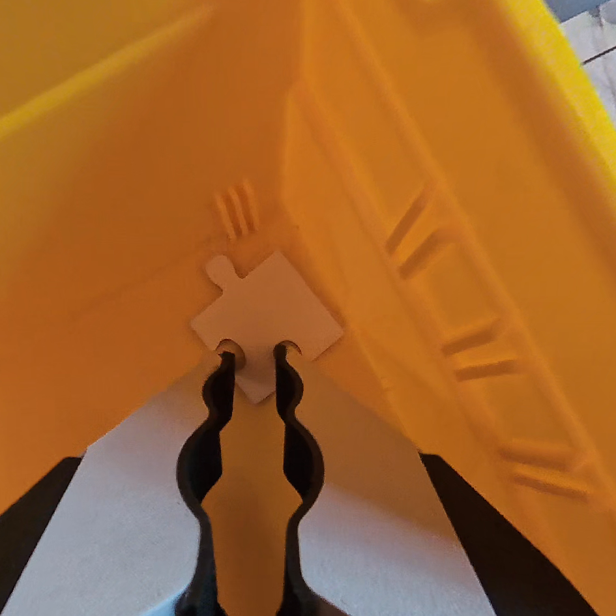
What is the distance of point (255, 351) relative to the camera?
15.4 centimetres

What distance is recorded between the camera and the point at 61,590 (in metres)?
0.06

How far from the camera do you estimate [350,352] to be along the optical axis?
0.16 metres

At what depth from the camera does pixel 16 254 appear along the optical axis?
114 mm

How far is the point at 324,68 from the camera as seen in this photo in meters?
0.10

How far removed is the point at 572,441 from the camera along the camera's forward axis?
0.08 m

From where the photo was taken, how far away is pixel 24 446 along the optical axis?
0.14 meters

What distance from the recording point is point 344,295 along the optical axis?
0.15 meters
